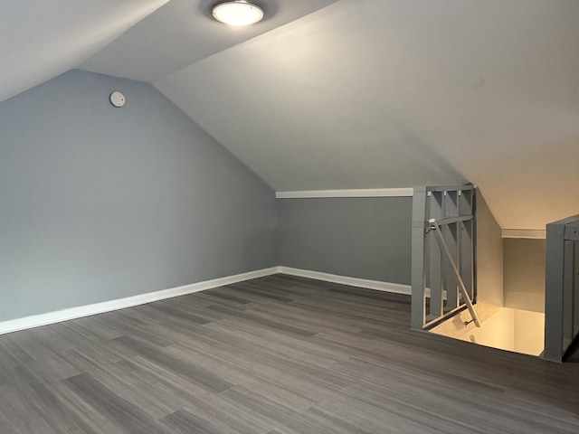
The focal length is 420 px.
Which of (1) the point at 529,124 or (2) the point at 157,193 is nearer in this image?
(1) the point at 529,124

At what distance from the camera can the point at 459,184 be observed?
389cm

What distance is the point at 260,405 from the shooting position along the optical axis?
2197 millimetres

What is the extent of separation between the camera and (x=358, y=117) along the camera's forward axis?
11.9 ft

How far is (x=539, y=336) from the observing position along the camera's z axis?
461 cm

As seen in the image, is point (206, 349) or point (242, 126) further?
point (242, 126)

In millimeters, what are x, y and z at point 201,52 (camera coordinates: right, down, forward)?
(-719, -1338, 3438)

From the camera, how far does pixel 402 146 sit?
3.77 m

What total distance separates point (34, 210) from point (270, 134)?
7.43ft

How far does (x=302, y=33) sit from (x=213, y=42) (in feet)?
2.35

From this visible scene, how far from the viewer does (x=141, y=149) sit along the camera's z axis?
4.25 meters

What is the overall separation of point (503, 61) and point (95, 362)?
10.6 feet

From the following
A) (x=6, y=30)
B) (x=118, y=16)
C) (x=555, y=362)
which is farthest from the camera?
(x=555, y=362)

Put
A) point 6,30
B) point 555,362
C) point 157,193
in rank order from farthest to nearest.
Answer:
point 157,193, point 555,362, point 6,30

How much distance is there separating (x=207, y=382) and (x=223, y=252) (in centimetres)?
264

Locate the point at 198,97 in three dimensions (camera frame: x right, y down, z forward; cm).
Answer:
(-91, -121, 424)

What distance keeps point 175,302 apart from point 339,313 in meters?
1.67

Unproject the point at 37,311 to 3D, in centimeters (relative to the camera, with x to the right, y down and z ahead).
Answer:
(-212, 79, 355)

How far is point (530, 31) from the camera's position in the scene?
2.33 meters

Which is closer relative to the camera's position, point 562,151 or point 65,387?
point 65,387

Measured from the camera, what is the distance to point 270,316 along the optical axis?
3.78m

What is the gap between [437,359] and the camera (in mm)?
2738

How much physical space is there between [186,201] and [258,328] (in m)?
1.85
